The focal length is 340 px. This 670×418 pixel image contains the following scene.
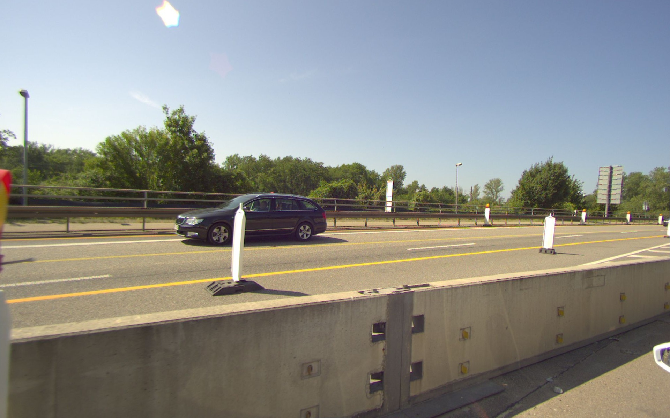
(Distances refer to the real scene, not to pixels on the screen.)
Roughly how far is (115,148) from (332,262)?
493 inches

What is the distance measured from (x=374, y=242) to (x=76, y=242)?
8433 millimetres

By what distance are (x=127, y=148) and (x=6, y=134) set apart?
13.2 ft

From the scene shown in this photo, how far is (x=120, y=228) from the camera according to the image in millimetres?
11670

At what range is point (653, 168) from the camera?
7278cm

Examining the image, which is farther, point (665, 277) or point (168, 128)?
point (168, 128)

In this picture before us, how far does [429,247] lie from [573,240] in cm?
898

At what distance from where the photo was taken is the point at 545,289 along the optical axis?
11.6ft

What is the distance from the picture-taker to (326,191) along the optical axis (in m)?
21.9

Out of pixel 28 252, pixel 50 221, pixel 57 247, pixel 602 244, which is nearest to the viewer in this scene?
pixel 28 252

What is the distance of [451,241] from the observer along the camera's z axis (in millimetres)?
12878

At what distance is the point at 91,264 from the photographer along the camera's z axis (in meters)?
6.65

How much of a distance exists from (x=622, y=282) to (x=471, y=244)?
26.4ft

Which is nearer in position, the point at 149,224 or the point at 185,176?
the point at 149,224

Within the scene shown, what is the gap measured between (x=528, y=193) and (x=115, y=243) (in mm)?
41018

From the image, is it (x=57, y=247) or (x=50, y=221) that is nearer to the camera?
(x=57, y=247)

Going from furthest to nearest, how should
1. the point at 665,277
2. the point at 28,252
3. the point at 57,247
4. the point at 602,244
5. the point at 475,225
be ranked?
the point at 475,225
the point at 602,244
the point at 57,247
the point at 28,252
the point at 665,277

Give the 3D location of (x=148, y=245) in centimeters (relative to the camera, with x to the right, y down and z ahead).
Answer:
(-494, 85, 899)

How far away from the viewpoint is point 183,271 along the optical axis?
6.50 metres

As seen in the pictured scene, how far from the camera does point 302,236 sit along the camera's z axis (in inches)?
473

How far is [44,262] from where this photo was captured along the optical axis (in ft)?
21.8

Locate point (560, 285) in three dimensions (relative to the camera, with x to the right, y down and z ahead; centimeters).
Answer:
(240, 76, 370)

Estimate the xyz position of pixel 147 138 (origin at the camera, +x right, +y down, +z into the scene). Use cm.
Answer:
(-849, -313, 1532)
